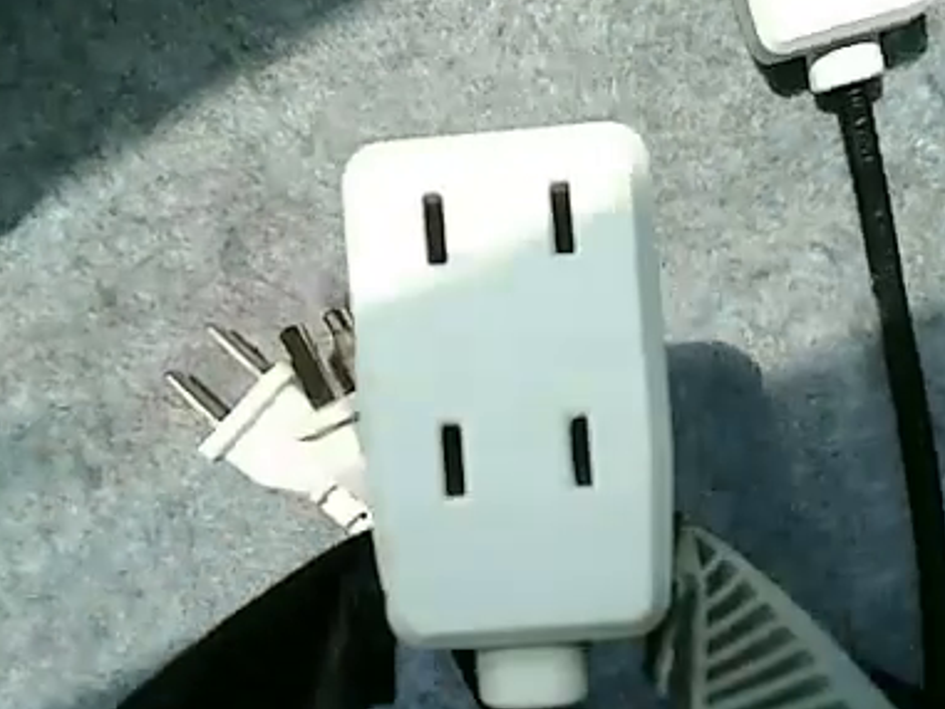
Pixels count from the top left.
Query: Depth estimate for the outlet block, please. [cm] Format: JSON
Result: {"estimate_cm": 11.4}
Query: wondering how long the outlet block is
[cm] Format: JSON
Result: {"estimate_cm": 5.4}
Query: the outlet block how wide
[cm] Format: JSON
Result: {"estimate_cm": 3.2}
